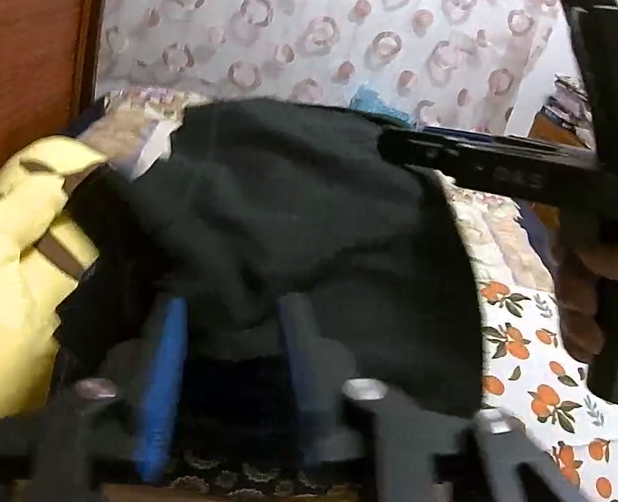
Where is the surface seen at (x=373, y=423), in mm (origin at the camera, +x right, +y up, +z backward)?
(12, -30, -73)

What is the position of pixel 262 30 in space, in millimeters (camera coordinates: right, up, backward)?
(-180, 965, -1758)

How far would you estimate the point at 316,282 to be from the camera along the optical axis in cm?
16.3

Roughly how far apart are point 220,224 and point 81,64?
1.06 metres

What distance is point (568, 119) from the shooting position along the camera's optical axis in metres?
1.83

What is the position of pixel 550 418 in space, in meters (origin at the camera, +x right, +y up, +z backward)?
(0.206, -0.143, -0.309)

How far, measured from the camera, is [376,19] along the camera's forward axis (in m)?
1.76

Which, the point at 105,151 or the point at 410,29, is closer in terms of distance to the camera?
the point at 105,151

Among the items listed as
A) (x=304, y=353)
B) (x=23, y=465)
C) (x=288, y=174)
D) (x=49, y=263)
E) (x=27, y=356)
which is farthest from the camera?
(x=49, y=263)

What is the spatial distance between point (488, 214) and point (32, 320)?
125.3 cm

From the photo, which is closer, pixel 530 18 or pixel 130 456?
pixel 130 456

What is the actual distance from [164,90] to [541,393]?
1.25 metres

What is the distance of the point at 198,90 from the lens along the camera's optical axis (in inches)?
74.42

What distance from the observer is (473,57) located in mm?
1848

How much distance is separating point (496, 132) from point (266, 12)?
1.26m

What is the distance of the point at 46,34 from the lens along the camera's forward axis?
0.72 m

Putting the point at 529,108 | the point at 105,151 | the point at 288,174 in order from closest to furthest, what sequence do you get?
the point at 288,174
the point at 105,151
the point at 529,108

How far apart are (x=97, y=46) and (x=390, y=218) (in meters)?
1.11

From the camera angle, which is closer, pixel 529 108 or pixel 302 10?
pixel 302 10

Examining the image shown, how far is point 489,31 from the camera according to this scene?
1.78m

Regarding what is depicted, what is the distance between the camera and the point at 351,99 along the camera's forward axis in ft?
6.41

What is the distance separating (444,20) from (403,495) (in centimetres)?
211.2

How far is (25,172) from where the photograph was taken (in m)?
0.40
